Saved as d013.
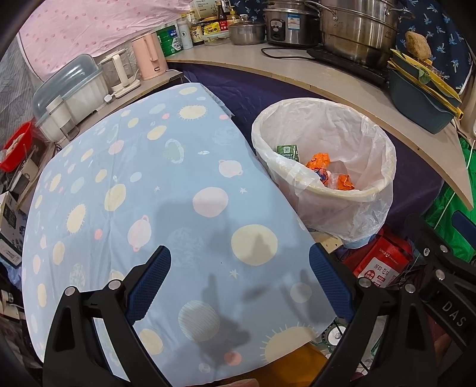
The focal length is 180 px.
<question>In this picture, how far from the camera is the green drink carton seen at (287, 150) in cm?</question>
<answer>roughly 36.6 cm</answer>
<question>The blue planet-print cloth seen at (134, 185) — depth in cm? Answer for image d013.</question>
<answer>roughly 27.1 cm</answer>
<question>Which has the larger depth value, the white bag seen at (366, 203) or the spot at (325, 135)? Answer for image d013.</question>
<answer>the spot at (325, 135)</answer>
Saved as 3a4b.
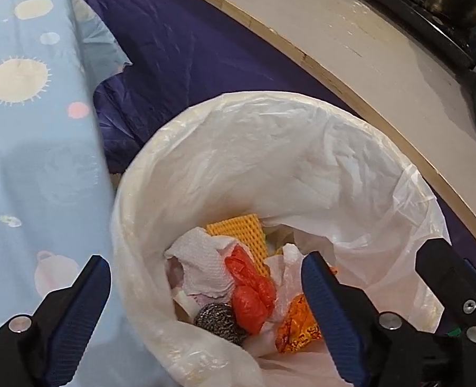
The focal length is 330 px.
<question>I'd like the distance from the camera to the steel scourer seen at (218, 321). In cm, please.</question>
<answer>roughly 32.3 cm</answer>
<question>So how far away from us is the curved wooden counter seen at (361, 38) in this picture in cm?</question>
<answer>roughly 33.2 cm</answer>
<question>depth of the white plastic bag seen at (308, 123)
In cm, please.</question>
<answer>roughly 28.7 cm</answer>
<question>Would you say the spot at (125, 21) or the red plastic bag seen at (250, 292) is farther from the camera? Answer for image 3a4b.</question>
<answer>the spot at (125, 21)</answer>
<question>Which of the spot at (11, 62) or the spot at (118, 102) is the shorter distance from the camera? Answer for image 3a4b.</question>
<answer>the spot at (11, 62)</answer>
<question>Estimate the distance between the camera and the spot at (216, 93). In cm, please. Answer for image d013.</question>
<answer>roughly 75.1 cm</answer>
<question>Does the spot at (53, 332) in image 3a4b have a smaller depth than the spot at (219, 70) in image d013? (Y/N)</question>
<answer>Y</answer>
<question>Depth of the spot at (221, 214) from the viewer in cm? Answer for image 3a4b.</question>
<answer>roughly 39.1 cm</answer>
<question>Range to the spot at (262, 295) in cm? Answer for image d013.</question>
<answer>roughly 17.4 cm</answer>
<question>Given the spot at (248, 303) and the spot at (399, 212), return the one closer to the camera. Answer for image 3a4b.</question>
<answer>the spot at (399, 212)</answer>
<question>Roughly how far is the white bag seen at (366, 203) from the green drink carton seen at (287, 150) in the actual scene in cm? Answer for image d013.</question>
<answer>roughly 20.8 cm</answer>
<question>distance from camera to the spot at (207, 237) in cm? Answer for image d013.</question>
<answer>roughly 21.7 cm</answer>
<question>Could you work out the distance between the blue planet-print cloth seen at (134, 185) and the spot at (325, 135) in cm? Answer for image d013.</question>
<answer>roughly 41.2 cm</answer>
